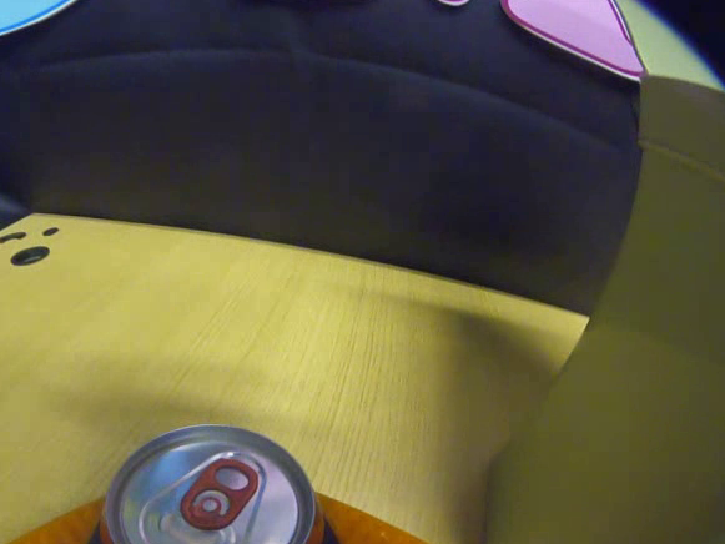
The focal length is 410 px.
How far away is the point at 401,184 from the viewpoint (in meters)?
0.395

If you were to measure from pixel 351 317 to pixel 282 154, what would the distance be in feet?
0.631

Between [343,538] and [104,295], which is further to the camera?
[104,295]

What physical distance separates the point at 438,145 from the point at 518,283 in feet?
0.695

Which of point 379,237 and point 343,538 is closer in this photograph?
point 343,538

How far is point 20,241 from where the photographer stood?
42.3cm

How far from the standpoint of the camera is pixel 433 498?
0.217m

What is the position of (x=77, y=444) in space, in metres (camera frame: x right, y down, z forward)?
(-0.175, 0.125, 0.185)

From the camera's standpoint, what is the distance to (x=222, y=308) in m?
0.353

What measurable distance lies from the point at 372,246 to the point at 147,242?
0.277 metres

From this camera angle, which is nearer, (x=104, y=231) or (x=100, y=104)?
(x=100, y=104)

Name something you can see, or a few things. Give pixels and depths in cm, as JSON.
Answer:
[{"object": "can", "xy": [210, 515], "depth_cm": 7.2}]

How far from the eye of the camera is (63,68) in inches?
11.46

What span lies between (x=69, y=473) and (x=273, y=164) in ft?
1.183

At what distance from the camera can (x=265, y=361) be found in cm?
30.1

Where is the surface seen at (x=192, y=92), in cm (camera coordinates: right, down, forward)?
(-14.1, -20.3, 33.0)

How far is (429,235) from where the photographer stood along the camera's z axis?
0.439 m

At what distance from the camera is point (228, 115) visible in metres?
0.351
